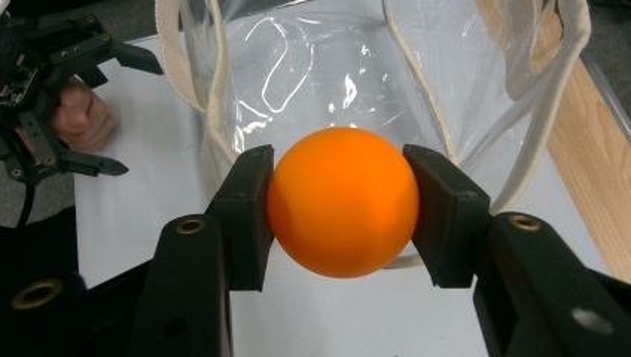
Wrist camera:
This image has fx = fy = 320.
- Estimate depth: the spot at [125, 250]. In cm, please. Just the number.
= 32.7
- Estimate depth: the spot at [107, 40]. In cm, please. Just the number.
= 27.0
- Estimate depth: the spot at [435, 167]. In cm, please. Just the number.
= 9.1
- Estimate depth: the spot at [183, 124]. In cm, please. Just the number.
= 36.1
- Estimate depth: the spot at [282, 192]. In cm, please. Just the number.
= 9.1
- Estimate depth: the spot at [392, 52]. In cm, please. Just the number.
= 37.3
